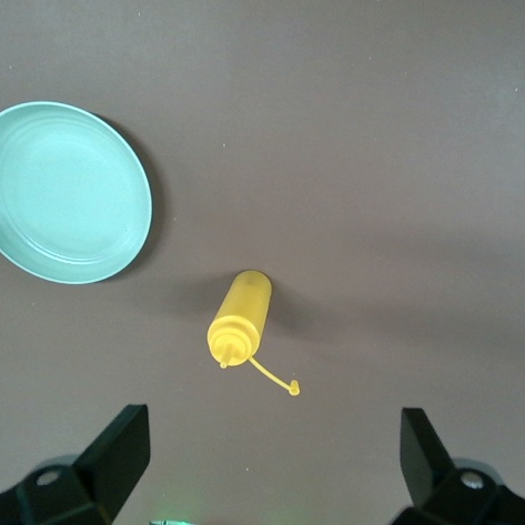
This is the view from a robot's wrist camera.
how much further does the gripper need to advance to be level with the mint-green plate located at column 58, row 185
Use cm. Reply in plain English.
Approximately 33.1 cm.
How much further along its pointing direction must the tool tip go to reach the level of the yellow mustard bottle? Use cm. Reply in plain English.
Close to 21.2 cm.
Lining up with the mint-green plate — what's the left/right and up/down move for the gripper? Use cm. Reply in plain English.
I'd say 26.5 cm to the left and 10.6 cm up.
Is the yellow mustard bottle on the gripper's line, within 3 cm?
no
